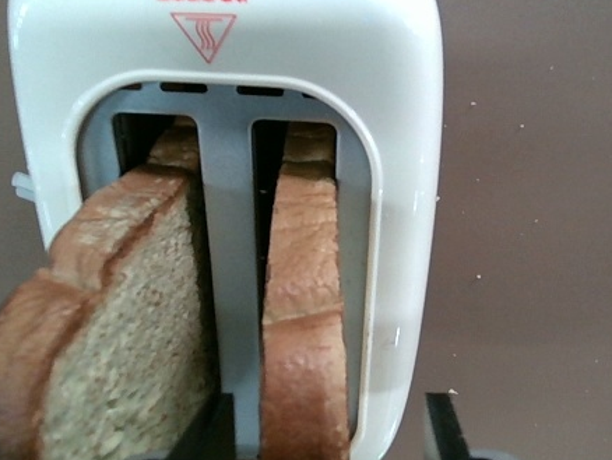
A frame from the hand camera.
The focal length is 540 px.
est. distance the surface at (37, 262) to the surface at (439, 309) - 27.5 centimetres
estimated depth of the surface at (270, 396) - 11.3 centimetres
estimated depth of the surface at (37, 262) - 38.6 centimetres
